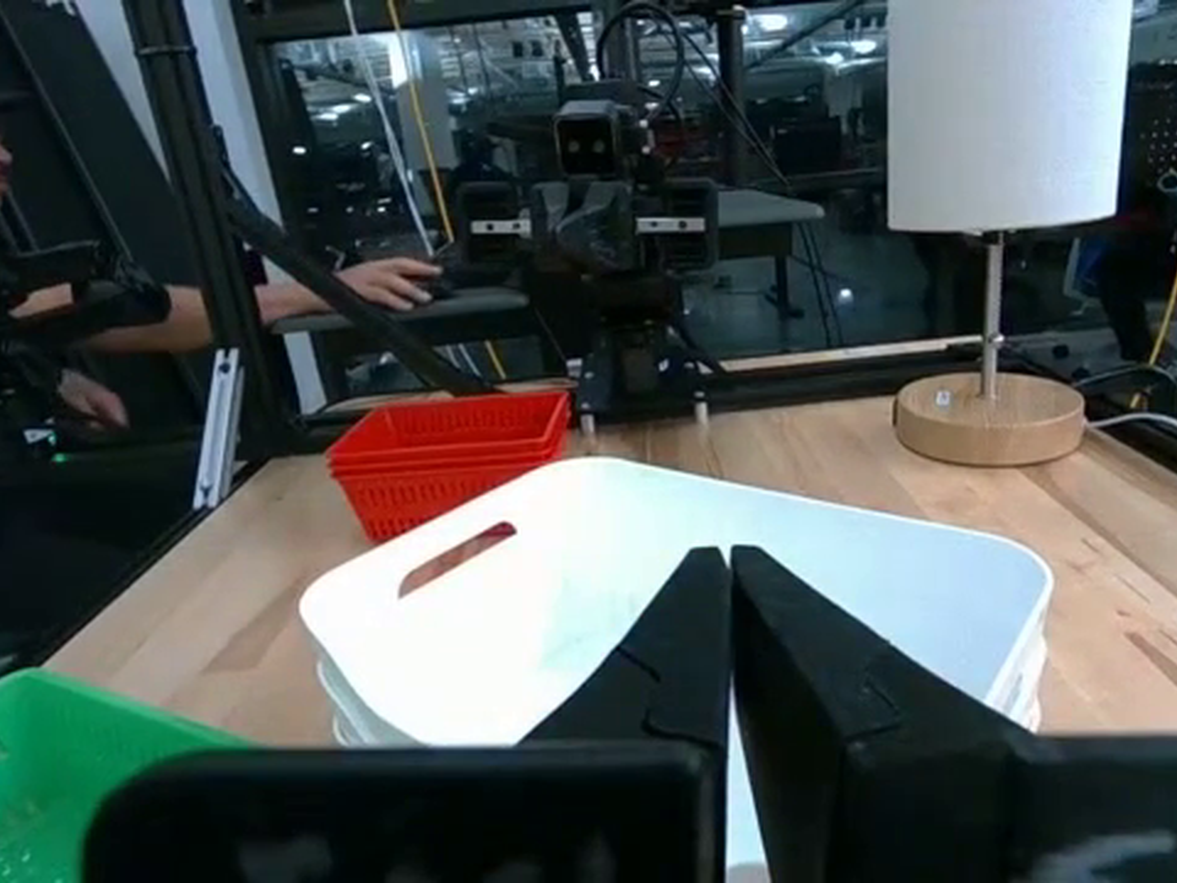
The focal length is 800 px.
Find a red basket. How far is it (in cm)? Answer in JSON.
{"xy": [430, 452], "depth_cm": 52.8}
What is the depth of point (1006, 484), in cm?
56.0
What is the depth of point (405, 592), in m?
0.299
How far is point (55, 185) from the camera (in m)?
2.666
